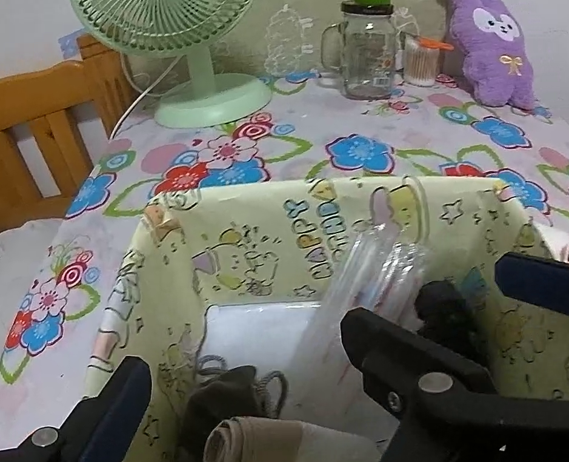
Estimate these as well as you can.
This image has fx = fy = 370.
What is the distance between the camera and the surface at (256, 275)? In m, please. about 0.213 meters
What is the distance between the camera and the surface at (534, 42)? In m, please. about 0.546 meters
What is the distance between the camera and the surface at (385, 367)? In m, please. about 0.083 meters
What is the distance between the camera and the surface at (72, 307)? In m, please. about 0.256 meters
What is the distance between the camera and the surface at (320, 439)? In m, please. about 0.129 meters
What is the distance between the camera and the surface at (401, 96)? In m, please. about 0.512 meters
